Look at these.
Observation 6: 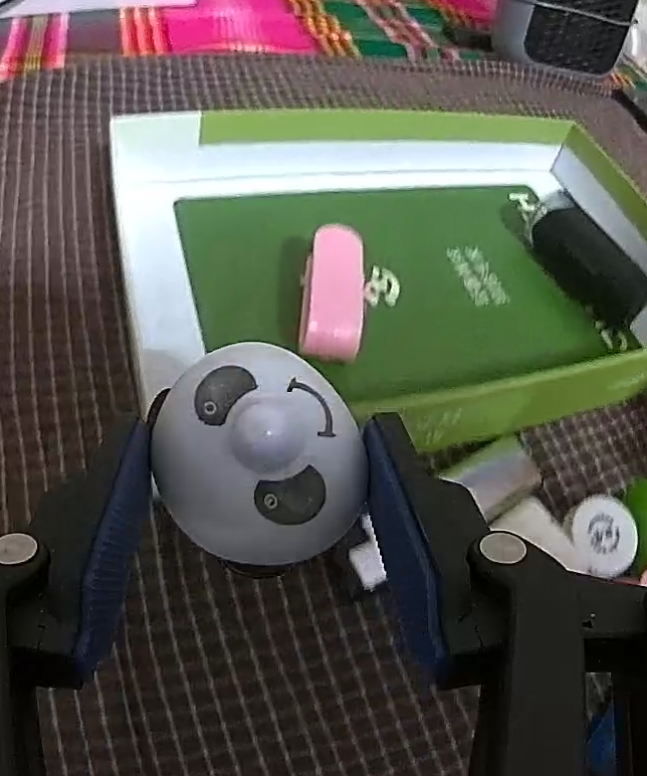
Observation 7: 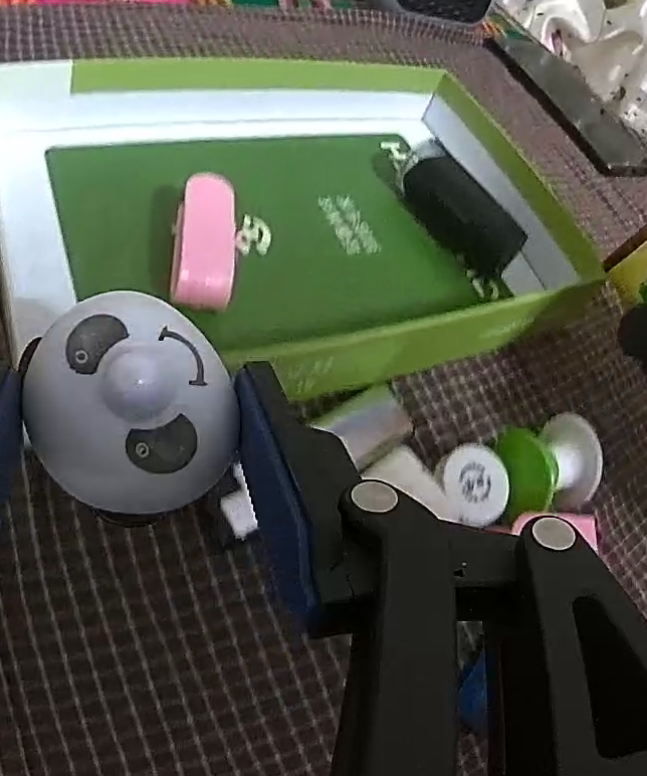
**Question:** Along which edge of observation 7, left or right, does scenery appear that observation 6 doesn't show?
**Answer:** right

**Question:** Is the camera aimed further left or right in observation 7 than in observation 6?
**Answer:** right

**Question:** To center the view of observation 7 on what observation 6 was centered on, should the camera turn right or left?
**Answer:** left

